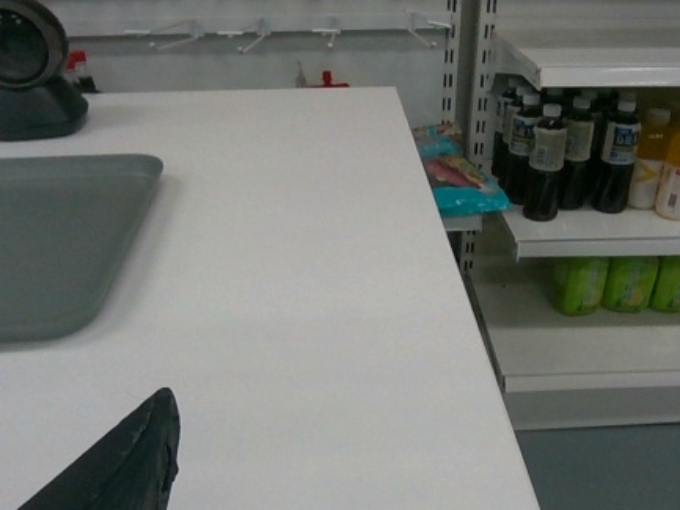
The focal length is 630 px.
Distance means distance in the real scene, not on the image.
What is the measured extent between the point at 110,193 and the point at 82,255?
9.7cm

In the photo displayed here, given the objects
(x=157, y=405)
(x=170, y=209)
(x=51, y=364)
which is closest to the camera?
(x=157, y=405)

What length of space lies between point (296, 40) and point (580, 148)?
1.912ft

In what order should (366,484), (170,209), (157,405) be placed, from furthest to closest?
(170,209)
(366,484)
(157,405)

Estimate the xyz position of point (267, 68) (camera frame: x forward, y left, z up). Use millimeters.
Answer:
(1270, 143, 374)

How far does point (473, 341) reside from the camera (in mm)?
348

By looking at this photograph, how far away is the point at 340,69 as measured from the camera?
1280mm

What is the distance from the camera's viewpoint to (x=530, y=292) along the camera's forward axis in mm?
1406

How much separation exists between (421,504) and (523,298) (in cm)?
119.0

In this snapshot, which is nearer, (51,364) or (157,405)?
(157,405)

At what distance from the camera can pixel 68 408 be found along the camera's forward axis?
1.019ft

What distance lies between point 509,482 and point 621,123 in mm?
993

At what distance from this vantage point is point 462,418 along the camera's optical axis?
0.295m

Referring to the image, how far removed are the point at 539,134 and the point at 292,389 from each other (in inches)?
34.94

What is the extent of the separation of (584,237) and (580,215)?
0.088 meters

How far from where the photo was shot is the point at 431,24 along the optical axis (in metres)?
1.222

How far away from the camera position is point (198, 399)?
1.030 ft

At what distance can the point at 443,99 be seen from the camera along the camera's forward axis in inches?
51.97

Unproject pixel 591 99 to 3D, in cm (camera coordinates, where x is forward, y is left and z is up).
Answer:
(115.1, -46.9, 29.1)

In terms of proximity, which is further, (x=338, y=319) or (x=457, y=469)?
(x=338, y=319)

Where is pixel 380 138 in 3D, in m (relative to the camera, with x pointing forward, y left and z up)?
(0.646, -0.042, 0.119)

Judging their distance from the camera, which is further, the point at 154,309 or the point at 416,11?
the point at 416,11

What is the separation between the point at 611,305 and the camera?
1313mm
